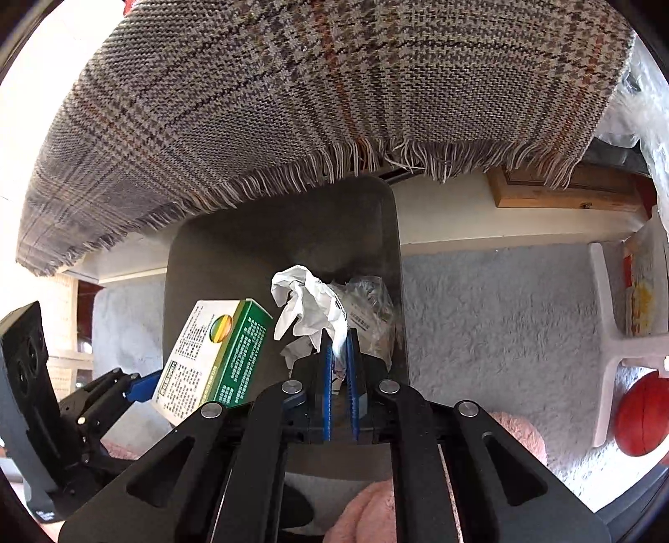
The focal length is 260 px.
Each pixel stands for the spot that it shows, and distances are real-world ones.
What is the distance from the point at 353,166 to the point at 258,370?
0.139m

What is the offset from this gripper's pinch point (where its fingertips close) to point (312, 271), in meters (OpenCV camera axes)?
(-0.014, -0.039, 0.028)

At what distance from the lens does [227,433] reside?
6.2 centimetres

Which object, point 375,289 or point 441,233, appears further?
point 441,233

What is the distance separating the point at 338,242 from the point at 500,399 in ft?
1.075

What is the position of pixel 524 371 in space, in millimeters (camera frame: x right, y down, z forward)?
(273, 137, 277)

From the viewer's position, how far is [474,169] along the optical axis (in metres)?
0.136

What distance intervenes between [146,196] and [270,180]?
10.1cm

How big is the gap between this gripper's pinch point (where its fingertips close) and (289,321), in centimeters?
2.8

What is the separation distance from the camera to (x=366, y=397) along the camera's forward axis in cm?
7.7

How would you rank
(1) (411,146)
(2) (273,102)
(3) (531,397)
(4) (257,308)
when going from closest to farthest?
(2) (273,102) → (1) (411,146) → (4) (257,308) → (3) (531,397)

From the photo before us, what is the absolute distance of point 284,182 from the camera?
0.161 metres

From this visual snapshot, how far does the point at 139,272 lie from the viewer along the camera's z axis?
0.493 m

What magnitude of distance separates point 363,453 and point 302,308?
0.303ft

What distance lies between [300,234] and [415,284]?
0.229 m

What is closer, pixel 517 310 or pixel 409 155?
pixel 409 155

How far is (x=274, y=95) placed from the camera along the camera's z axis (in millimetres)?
92

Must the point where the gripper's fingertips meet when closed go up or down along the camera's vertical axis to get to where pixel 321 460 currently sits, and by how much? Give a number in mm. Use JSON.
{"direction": "down", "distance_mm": 75}

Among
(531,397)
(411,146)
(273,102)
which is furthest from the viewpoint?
(531,397)

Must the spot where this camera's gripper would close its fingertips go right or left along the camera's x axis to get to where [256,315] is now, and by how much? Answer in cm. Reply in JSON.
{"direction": "left", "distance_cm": 4.8}

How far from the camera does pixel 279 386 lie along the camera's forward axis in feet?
0.262

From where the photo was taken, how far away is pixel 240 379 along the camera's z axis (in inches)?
5.38

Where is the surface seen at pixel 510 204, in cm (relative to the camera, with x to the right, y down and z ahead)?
(24.7, -9.9, 29.0)

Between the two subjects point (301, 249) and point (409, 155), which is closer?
point (409, 155)

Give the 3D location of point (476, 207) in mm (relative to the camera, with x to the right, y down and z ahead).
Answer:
(197, -94, 310)

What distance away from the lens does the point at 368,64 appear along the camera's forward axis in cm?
7.6

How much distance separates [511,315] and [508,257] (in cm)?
8.4
